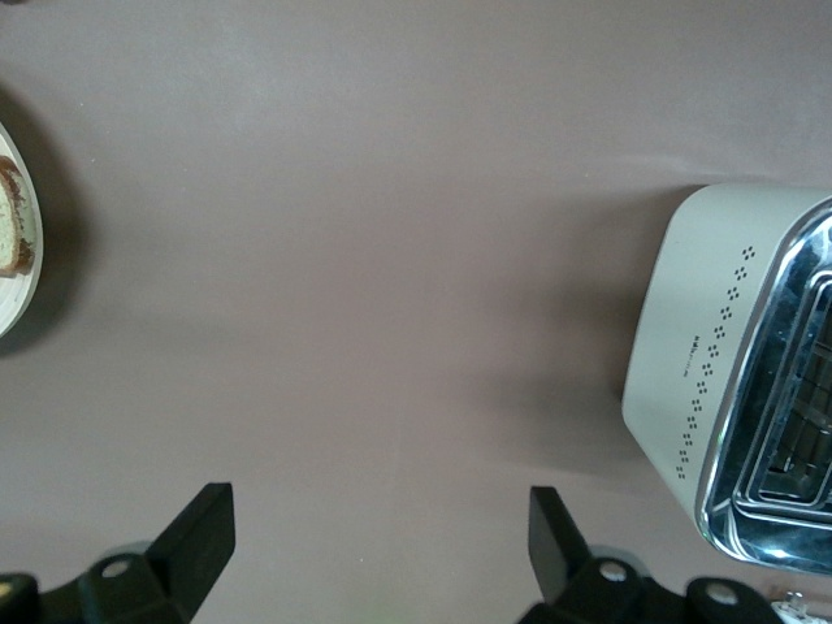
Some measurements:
Direction check: does moving the bread to the toaster mean going left or right in the image?
1: left 2: right
2

Direction in the image for moving the bread to the toaster? Select up or down.
1: down 2: up
1

